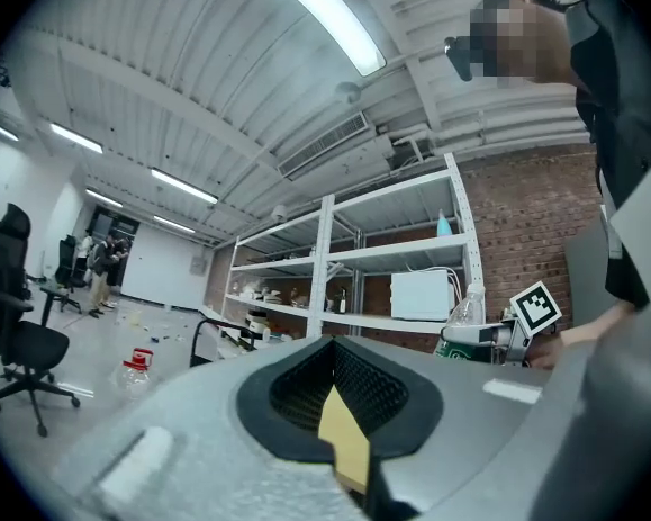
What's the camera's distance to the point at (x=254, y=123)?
Looks like 149.9 cm.
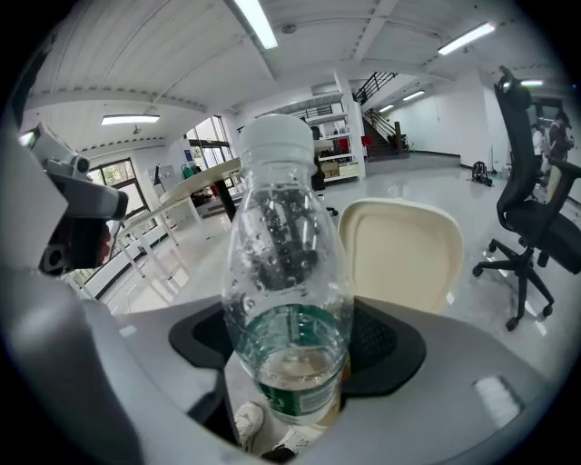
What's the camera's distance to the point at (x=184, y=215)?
Looks like 318.0 cm.
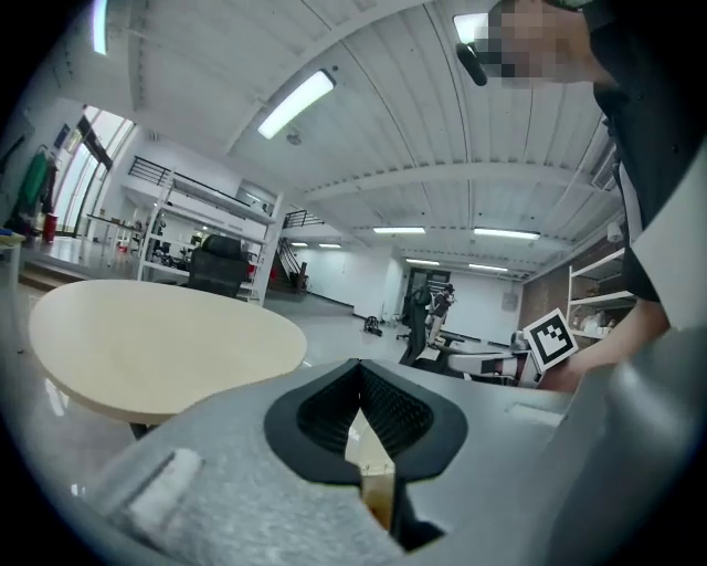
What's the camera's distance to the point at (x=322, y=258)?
Looks like 605.6 cm.
